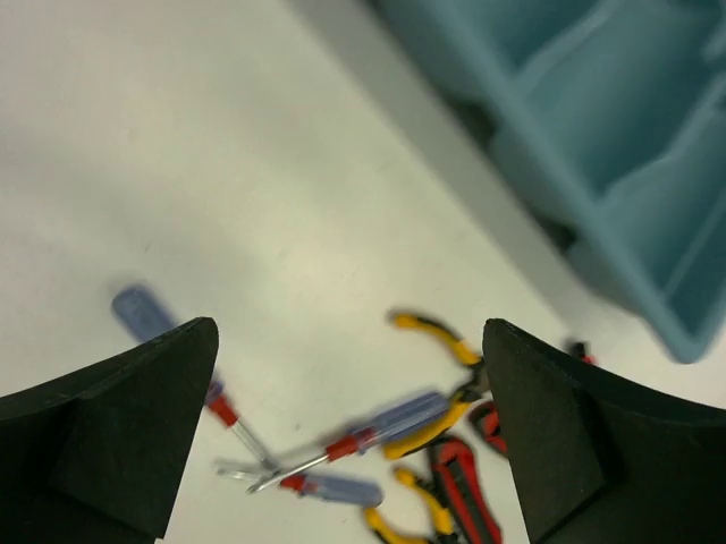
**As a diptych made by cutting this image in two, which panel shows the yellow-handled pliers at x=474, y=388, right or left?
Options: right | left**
right

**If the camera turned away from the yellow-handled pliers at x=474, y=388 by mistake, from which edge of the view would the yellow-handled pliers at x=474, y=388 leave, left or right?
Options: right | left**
right

